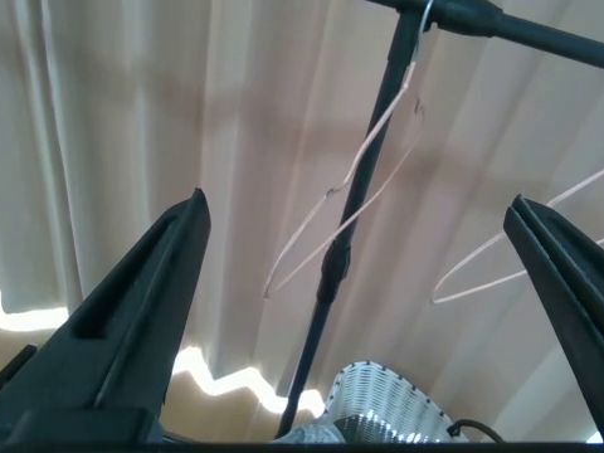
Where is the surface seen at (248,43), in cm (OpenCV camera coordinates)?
(-8.7, -30.6, 68.8)

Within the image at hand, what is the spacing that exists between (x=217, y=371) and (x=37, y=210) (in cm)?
60.5

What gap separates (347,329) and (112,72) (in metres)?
0.763

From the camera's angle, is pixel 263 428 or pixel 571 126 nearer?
pixel 571 126

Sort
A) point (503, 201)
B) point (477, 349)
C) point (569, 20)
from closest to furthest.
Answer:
point (569, 20), point (503, 201), point (477, 349)

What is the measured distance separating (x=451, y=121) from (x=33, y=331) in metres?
1.202

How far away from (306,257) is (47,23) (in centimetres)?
63.5

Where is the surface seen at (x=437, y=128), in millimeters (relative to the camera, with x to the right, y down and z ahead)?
(244, -175, 716)

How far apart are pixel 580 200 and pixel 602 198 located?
3.6 centimetres

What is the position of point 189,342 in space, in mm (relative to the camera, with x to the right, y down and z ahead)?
(-322, 337, 1204)

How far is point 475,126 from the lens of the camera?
0.700 meters

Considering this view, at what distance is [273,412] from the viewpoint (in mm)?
1100

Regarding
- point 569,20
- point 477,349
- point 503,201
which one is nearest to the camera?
point 569,20

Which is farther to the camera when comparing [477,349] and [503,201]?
[477,349]

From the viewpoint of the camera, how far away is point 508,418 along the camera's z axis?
1087 millimetres

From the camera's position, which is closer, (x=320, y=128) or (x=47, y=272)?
(x=320, y=128)

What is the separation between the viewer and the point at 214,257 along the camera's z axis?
0.983 metres

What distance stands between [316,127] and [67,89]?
44.2 cm

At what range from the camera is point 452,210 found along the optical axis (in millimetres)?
808

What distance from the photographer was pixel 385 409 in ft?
2.764

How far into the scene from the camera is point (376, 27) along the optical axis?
24.65 inches

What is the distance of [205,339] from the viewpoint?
1.167 m

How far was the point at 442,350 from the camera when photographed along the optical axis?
104.6 cm
